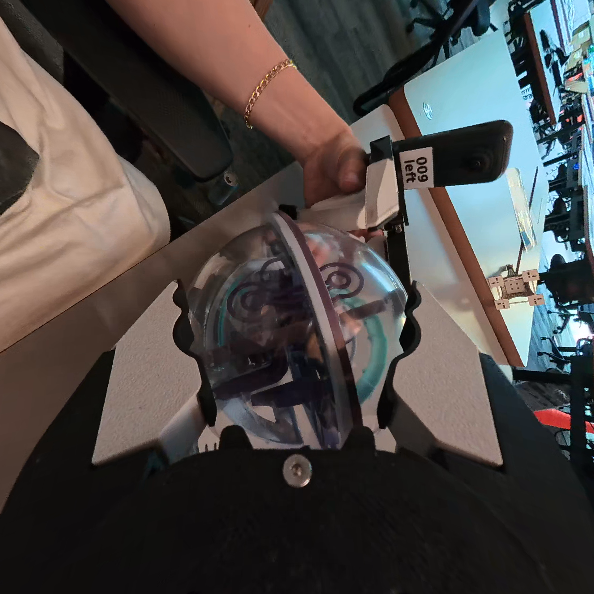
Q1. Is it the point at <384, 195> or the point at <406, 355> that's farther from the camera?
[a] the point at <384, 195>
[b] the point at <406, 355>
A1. a

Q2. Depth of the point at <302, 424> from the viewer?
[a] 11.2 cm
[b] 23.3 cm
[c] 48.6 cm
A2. a

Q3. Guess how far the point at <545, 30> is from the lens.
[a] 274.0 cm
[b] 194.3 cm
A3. b

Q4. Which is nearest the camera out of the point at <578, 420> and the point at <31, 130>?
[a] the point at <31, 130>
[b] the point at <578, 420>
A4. a

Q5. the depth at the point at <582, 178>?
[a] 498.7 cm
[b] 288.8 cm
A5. b

